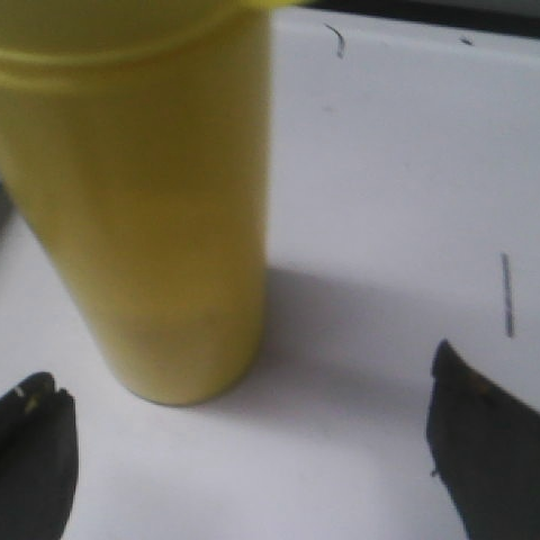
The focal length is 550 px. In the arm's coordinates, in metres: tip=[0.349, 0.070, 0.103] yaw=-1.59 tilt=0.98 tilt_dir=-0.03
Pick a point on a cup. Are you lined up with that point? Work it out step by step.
Cup: pixel (117, 113)
Where the gripper would land if it went straight down: (251, 498)
Error right in the image: about -0.020 m
Error up in the image: about 0.027 m
Image right, in the arm's axes = (cos(yaw), sin(yaw)) = (cos(-1.59), sin(-1.59)) = (-0.019, -1.000)
Image up, in the arm's axes = (-sin(yaw), cos(yaw)) = (1.000, -0.019)
Move = error right * image right + error up * image up = -0.020 * (-0.019, -1.000) + 0.027 * (1.000, -0.019) = (0.027, 0.019) m
New position = tip + move = (0.349, 0.070) + (0.027, 0.019) = (0.376, 0.089) m
Length of the move = sqrt(0.027^2 + 0.019^2) = 0.033 m
Lined up (within 0.02 m)? 0.033 >= 0.02, so no
